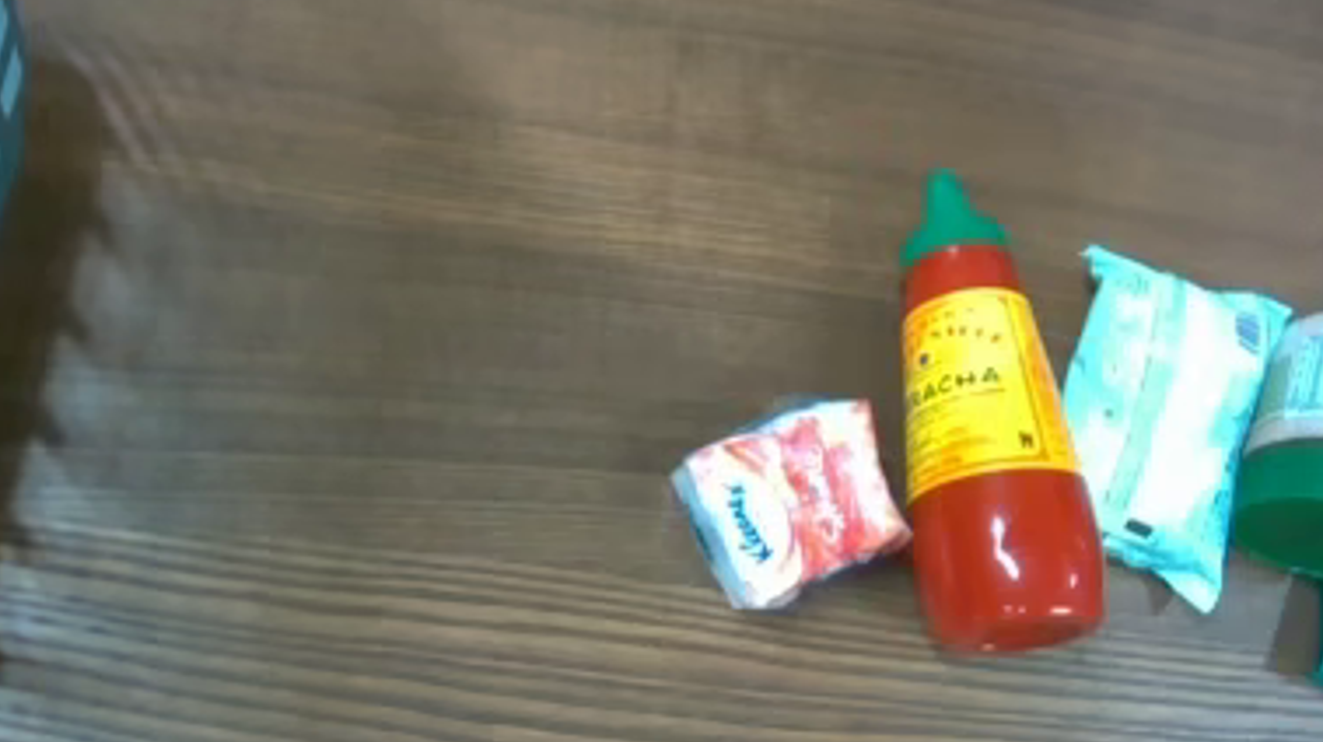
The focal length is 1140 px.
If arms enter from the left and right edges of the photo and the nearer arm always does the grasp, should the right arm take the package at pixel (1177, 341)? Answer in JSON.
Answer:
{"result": "yes"}
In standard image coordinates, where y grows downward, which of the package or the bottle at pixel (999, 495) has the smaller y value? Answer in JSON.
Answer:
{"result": "the package"}
